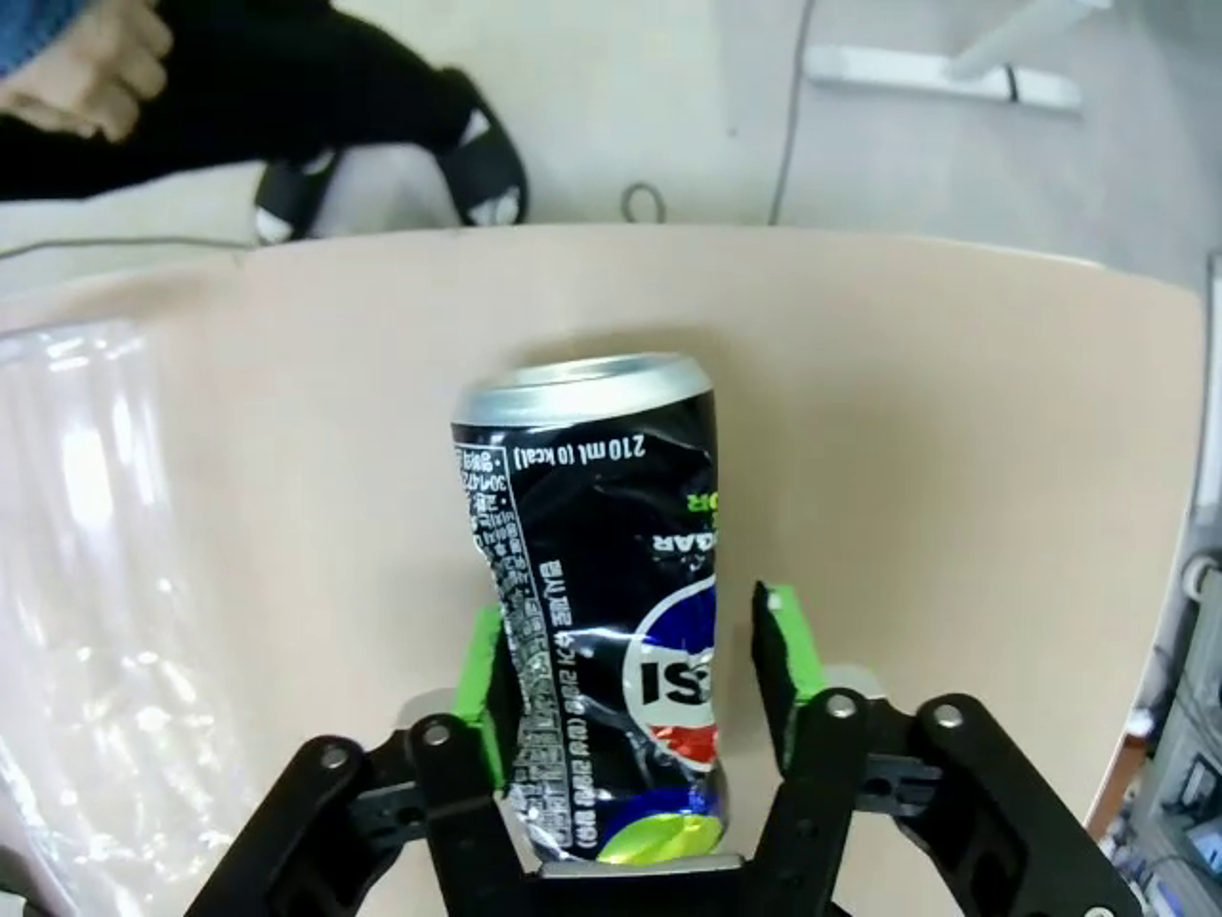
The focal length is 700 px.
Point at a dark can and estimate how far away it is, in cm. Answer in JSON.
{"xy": [587, 457], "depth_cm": 10.8}
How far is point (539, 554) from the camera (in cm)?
11.4
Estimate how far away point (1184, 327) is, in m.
0.124
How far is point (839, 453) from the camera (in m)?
0.151
